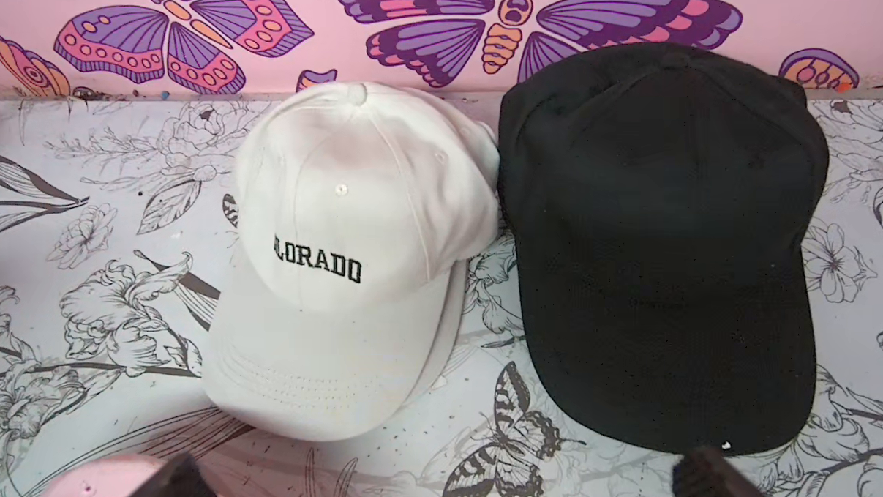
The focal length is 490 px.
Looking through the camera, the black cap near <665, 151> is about 26 centimetres away.
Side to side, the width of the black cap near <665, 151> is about 17 centimetres.
